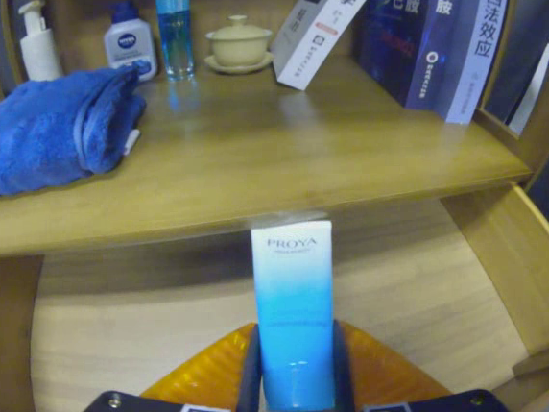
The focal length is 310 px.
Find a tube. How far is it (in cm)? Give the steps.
Location: (293, 312)
Edges: (257, 317), (333, 315)
Size in pixels = sqrt((333 - 257)^2 + (317 - 315)^2) = 76 px
Physical size ≈ 3.4 cm
Distance = focal length * physical size / size in pixels = 310 * 3.4 / 76 = 13.9 cm
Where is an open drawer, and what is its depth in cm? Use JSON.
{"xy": [139, 312], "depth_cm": 24.8}
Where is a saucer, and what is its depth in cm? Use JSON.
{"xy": [241, 69], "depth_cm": 33.4}
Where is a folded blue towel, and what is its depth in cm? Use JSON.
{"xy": [47, 130], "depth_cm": 15.9}
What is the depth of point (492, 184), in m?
0.23
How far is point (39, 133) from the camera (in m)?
0.16
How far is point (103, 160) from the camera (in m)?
0.19
